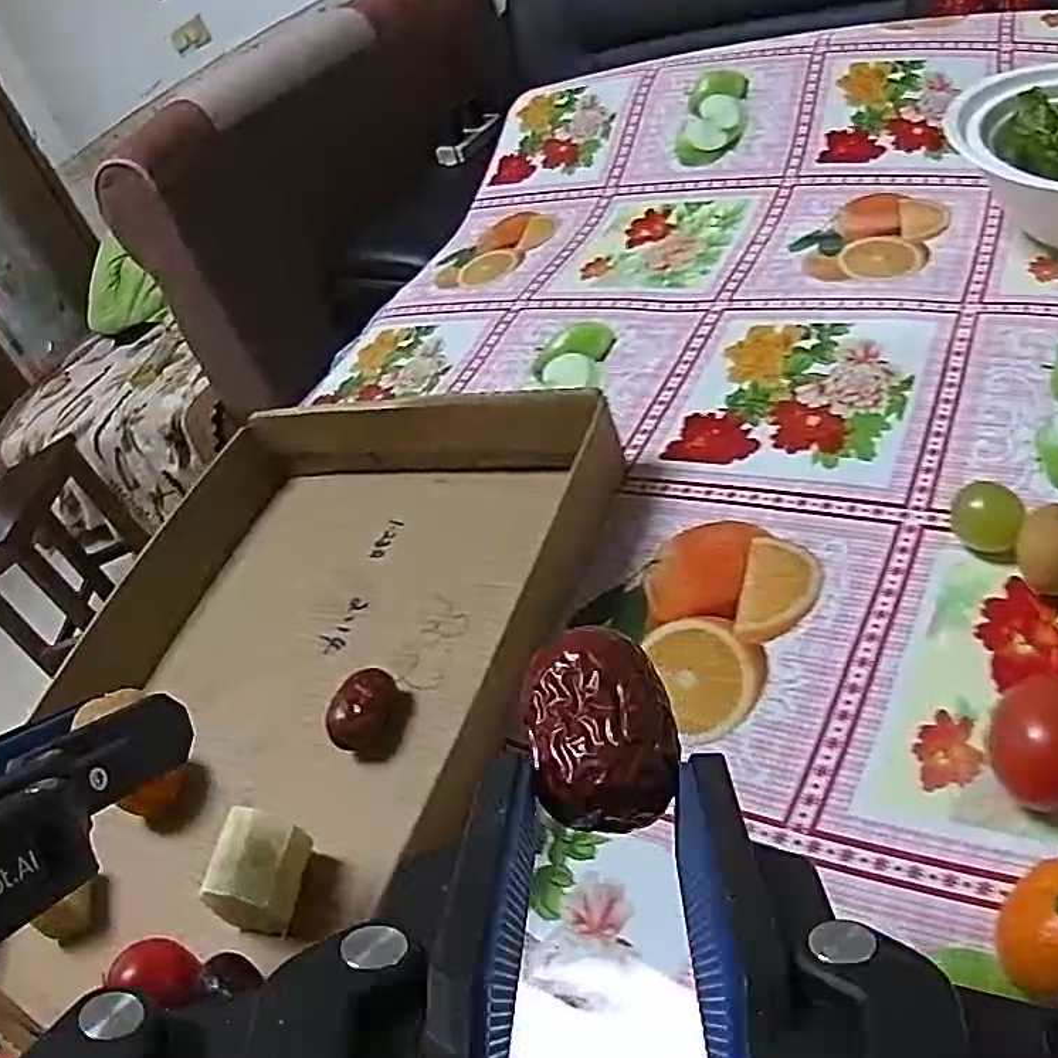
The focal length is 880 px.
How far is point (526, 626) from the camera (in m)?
0.271
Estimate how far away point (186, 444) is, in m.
1.632
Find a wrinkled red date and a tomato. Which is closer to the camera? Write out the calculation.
Wrinkled red date: pixel (602, 733), depth: about 12.1 cm
Tomato: pixel (1051, 746), depth: about 18.5 cm
Depths: 12.1 < 18.5
Closer: wrinkled red date
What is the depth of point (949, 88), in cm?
43.6
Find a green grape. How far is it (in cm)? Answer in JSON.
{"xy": [987, 516], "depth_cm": 25.1}
